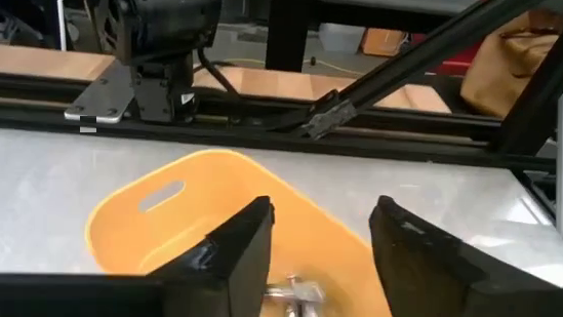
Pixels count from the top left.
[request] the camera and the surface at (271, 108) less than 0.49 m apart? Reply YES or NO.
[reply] YES
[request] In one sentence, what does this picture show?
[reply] A gripper is held over an orange-yellow tray containing a shiny metallic object, on a light work surface with a black frame behind it.
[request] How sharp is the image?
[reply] It is a bit soft, and the metallic object near the bottom looks blurry.
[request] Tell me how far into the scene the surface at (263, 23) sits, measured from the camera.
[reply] Somewhere near 2.562 m.
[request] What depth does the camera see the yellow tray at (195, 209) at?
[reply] That's 0.231 m.
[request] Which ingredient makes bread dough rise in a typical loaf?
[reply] Yeast
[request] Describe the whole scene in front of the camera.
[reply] Two black gripper fingers reach over an orange-yellow plastic tray with a handle slot, and a shiny metallic object is between them near the bottom. The tray sits on a pale grey surface bordered by black metal framing. Behind it are a black mechanical device, some light wood and a tan bag-like item.
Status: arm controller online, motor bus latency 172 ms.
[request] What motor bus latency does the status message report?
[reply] The reported motor bus latency is 172 ms.
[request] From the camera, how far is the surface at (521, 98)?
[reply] The surface at (521, 98) sits about 0.318 m away.
